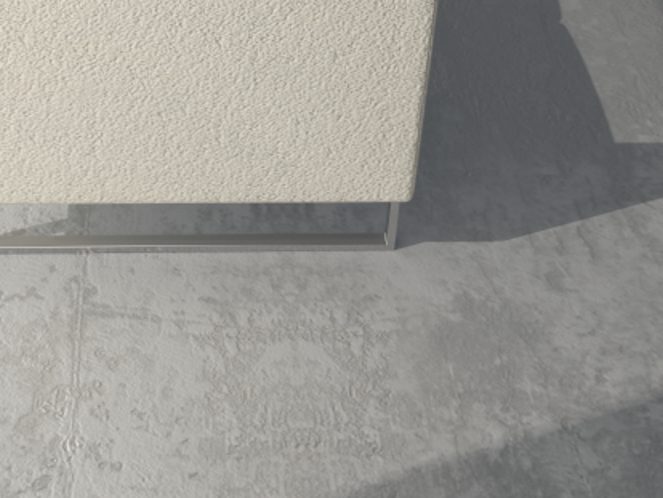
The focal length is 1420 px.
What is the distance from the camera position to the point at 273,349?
7.82 feet

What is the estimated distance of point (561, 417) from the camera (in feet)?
7.57

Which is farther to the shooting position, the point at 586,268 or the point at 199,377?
the point at 586,268

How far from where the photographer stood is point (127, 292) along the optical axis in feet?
8.10

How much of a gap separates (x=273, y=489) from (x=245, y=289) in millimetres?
451

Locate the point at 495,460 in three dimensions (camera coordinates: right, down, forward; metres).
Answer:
(0.26, 0.33, 2.23)

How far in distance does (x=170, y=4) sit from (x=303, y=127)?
0.32 metres

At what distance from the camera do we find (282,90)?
7.48 ft

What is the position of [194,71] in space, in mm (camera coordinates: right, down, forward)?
(-217, -281, 2242)

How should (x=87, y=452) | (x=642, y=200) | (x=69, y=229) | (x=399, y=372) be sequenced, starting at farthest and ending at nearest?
(x=642, y=200) > (x=69, y=229) > (x=399, y=372) > (x=87, y=452)

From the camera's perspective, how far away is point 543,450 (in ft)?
7.38

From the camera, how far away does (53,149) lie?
2317 mm

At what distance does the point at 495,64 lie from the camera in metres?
3.08

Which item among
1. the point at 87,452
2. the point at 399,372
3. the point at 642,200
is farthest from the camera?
the point at 642,200

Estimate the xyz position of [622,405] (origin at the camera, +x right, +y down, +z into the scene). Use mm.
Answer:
(476, 257, 2334)

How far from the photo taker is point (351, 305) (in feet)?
8.13

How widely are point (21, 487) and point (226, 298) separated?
0.52 metres

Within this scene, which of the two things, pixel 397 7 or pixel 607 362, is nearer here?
pixel 397 7

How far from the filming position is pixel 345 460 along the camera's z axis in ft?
7.24

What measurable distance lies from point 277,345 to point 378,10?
1.93 feet

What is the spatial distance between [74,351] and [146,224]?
345 millimetres

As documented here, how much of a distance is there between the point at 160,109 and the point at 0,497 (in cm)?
66

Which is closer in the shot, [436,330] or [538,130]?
[436,330]
